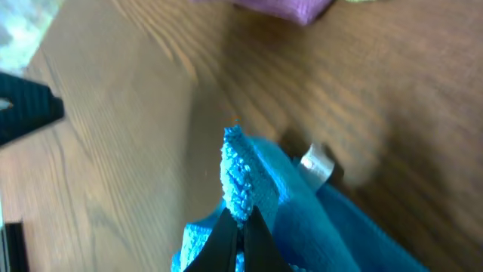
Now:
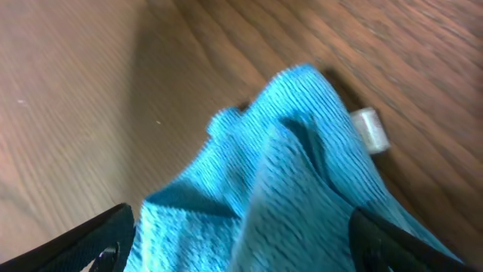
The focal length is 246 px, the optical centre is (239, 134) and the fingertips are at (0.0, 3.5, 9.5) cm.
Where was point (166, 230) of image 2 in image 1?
[199, 241]
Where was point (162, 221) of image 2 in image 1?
[198, 236]
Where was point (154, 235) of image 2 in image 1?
[191, 245]
